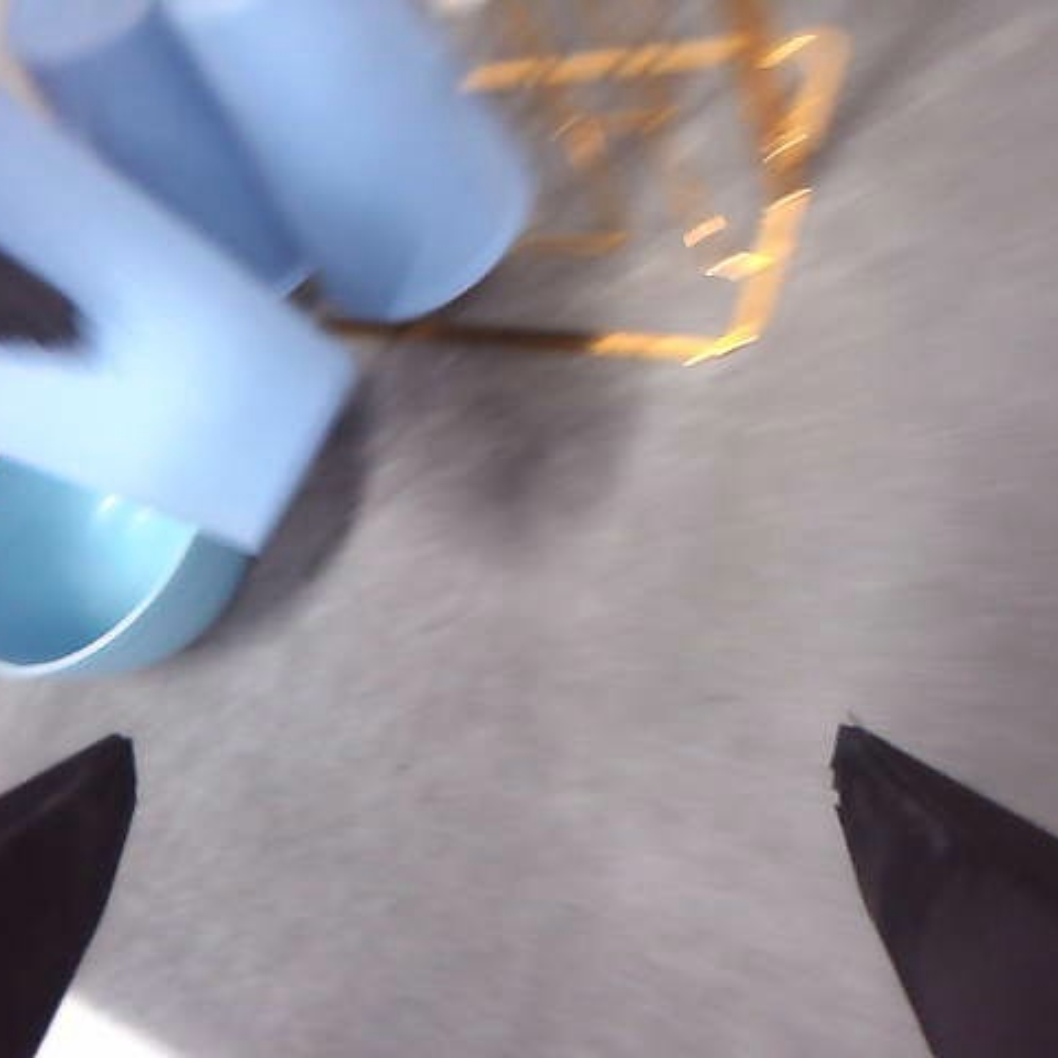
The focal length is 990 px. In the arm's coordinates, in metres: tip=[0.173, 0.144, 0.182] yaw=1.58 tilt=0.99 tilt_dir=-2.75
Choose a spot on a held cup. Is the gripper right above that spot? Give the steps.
Held cup: pixel (93, 353)
Spot straight below the gripper: (810, 938)
Offset right in the picture ≈ -0.064 m
Offset up in the picture ≈ 0.074 m
Picture right, in the arm's axes = (cos(yaw), sin(yaw)) = (cos(1.58), sin(1.58)) = (-0.009, 1.000)
Picture up, in the arm's axes = (-sin(yaw), cos(yaw)) = (-1.000, -0.009)
Move = offset right * picture right + offset up * picture up = -0.064 * (-0.009, 1.000) + 0.074 * (-1.000, -0.009) = (-0.073, -0.065) m
Target = tip + move = (0.173, 0.144) + (-0.073, -0.065) = (0.100, 0.079) m
Distance to move = sqrt((-0.073)^2 + (-0.065)^2) = 0.098 m
Lined up (within 0.02 m)? 0.098 >= 0.02, so no
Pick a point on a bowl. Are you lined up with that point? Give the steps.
Bowl: pixel (69, 598)
Spot straight below the gripper: (810, 938)
Offset right in the picture ≈ -0.252 m
Offset up in the picture ≈ 0.131 m
Picture right, in the arm's axes = (cos(yaw), sin(yaw)) = (cos(1.58), sin(1.58)) = (-0.009, 1.000)
Picture up, in the arm's axes = (-sin(yaw), cos(yaw)) = (-1.000, -0.009)
Move = offset right * picture right + offset up * picture up = -0.252 * (-0.009, 1.000) + 0.131 * (-1.000, -0.009) = (-0.129, -0.253) m
Target = tip + move = (0.173, 0.144) + (-0.129, -0.253) = (0.044, -0.109) m
Distance to move = sqrt((-0.129)^2 + (-0.253)^2) = 0.284 m
Lined up (within 0.02 m)? 0.284 >= 0.02, so no
